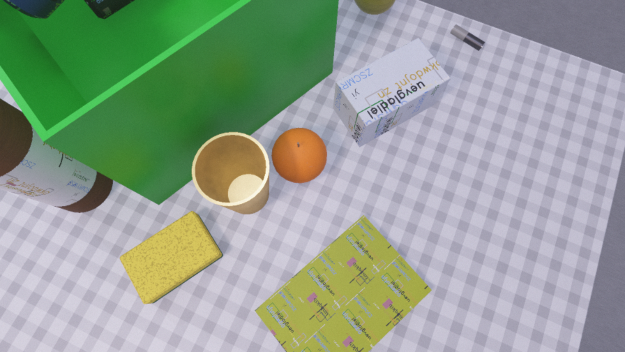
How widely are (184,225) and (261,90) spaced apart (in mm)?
187

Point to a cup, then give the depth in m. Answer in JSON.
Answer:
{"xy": [233, 172], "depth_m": 0.482}

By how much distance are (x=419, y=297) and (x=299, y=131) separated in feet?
0.796

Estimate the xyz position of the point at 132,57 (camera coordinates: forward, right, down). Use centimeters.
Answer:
(55.1, -26.3, -17.2)

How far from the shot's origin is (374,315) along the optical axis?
44.2 centimetres

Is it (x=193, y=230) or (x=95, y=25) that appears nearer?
(x=193, y=230)

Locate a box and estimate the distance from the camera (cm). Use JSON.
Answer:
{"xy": [388, 91], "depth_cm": 45.8}

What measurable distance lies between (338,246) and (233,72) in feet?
0.772

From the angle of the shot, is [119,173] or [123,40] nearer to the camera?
[119,173]

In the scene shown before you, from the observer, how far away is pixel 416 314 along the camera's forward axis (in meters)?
0.453

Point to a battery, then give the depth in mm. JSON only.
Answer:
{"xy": [467, 37], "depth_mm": 549}

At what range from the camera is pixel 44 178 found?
0.386 meters

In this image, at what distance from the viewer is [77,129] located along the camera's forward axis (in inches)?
11.59

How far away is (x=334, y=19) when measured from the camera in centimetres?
43.6

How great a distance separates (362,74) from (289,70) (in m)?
0.090

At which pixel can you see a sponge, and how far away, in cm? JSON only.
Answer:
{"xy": [170, 258], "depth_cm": 44.8}

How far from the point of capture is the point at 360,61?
553 millimetres

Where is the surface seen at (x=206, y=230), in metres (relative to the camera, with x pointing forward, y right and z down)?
(0.467, -0.130, 0.067)

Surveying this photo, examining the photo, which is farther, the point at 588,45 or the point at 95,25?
the point at 588,45

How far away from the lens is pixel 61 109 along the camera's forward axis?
37.4 centimetres

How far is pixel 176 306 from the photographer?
455 mm
